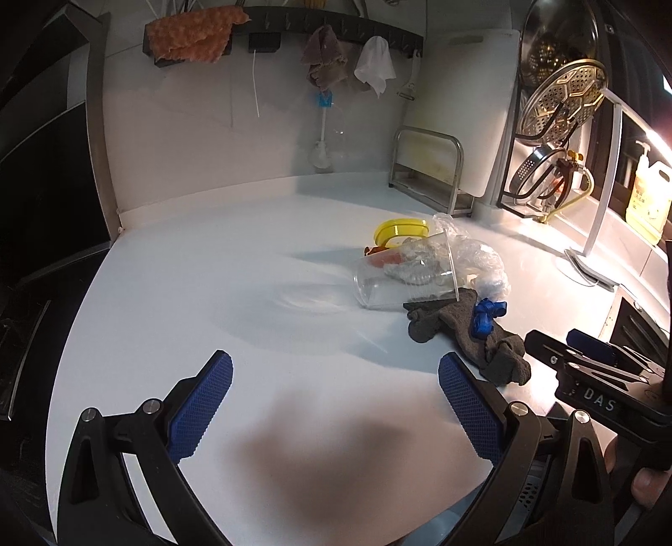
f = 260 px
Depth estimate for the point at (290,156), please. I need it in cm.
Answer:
50.9
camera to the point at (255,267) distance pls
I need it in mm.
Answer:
315
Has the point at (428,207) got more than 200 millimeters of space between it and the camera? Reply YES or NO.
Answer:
YES
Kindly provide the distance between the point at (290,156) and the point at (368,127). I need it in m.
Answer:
0.200
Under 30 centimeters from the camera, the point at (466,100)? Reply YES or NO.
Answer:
NO
